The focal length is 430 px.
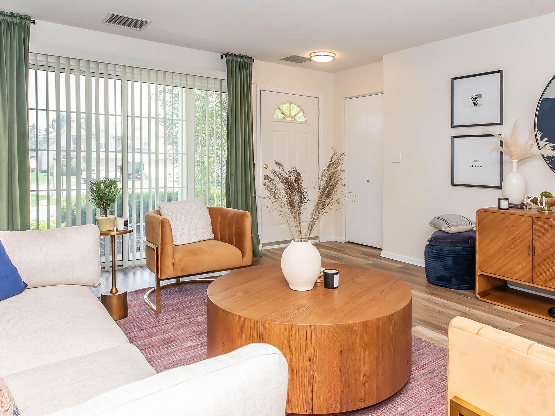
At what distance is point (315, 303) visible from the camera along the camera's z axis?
214 cm

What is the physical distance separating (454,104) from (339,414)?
362 cm

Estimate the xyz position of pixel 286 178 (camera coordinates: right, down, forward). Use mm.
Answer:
(46, -146, 2165)

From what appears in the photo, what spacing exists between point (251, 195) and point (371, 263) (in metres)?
1.74

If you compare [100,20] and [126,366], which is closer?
[126,366]

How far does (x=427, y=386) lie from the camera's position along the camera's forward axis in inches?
85.3

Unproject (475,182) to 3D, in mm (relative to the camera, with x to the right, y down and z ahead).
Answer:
(2024, -259, 4306)

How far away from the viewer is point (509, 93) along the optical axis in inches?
158

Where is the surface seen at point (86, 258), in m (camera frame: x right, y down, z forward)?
(-1.09, 0.29, 2.52)

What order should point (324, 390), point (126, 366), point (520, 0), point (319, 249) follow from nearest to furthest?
point (126, 366) → point (324, 390) → point (520, 0) → point (319, 249)

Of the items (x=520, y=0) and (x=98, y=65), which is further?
(x=98, y=65)

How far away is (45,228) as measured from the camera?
15.1ft

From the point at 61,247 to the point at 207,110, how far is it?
3280mm

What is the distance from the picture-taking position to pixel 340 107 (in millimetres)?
6387

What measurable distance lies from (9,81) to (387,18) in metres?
3.50

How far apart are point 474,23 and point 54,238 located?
398cm

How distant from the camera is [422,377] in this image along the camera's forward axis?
2.26m

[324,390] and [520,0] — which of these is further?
[520,0]

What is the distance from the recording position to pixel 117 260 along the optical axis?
16.1 feet

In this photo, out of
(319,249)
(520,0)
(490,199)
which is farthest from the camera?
(319,249)

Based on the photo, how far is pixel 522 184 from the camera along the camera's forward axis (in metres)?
3.69

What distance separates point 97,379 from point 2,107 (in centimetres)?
359

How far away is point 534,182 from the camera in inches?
150
